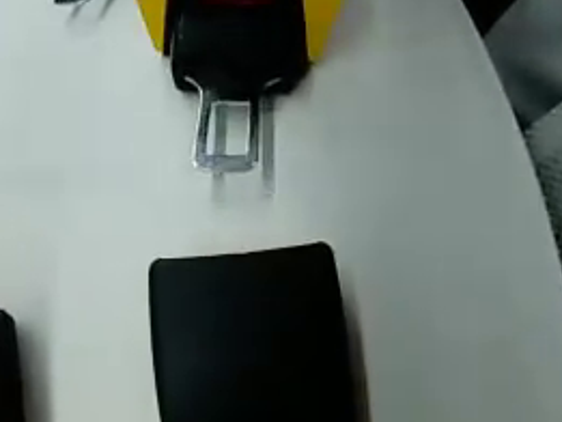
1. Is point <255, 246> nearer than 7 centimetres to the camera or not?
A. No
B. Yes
A. No
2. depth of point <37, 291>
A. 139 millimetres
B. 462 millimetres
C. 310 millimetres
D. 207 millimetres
A. 139 millimetres
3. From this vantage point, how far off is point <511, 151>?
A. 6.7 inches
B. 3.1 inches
A. 6.7 inches
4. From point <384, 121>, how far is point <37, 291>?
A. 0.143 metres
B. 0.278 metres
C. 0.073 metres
A. 0.143 metres
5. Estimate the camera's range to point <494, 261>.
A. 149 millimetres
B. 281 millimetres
A. 149 millimetres
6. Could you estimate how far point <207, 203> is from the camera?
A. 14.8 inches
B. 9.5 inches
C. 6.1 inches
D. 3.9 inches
C. 6.1 inches
